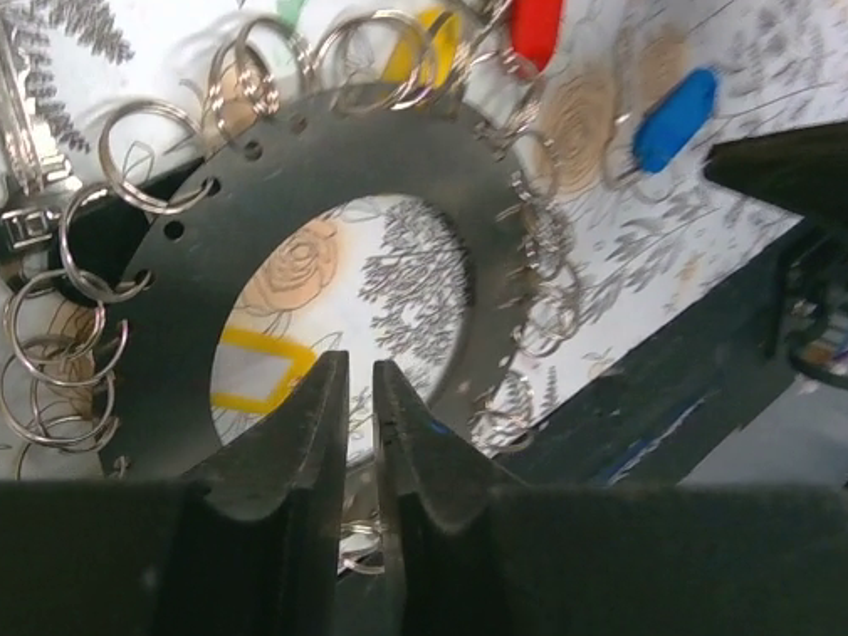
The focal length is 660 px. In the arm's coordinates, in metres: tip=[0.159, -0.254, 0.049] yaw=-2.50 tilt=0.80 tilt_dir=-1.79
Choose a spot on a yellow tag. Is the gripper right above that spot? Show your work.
Yellow tag: pixel (234, 403)
Going straight down, the gripper lands at: (292, 327)
Gap right in the picture ~ -0.018 m
Gap up in the picture ~ -0.017 m
Picture right, in the arm's axes = (cos(yaw), sin(yaw)) = (cos(-2.50), sin(-2.50)) = (-0.801, -0.598)
Picture up, in the arm's axes = (-sin(yaw), cos(yaw)) = (0.598, -0.801)
Move = gap right * picture right + gap up * picture up = -0.018 * (-0.801, -0.598) + (-0.017) * (0.598, -0.801) = (0.004, 0.024) m
Goal = tip + move = (0.159, -0.254) + (0.004, 0.024) = (0.163, -0.230) m
Distance to move = sqrt(0.004**2 + 0.024**2) = 0.024 m
Lined up (within 0.02 m)? 0.024 >= 0.02, so no
